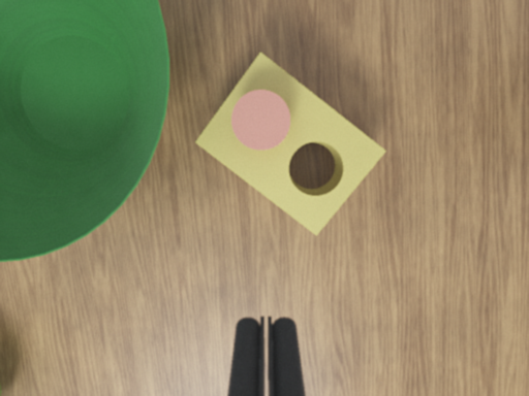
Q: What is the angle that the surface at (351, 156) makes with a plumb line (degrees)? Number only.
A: 90
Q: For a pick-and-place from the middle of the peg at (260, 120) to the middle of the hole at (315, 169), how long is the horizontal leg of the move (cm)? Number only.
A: 6
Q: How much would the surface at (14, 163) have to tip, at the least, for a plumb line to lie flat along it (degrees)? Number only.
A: 35
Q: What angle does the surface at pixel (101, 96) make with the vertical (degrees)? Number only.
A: 90
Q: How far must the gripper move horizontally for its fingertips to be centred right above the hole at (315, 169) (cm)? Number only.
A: 5
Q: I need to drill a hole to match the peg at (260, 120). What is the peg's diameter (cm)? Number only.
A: 4
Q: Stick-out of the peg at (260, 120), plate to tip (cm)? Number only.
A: 2
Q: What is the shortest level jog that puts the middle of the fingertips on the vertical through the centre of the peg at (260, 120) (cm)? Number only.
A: 8
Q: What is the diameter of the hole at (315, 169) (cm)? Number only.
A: 4
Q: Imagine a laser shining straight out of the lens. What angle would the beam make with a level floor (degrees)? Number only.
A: 81
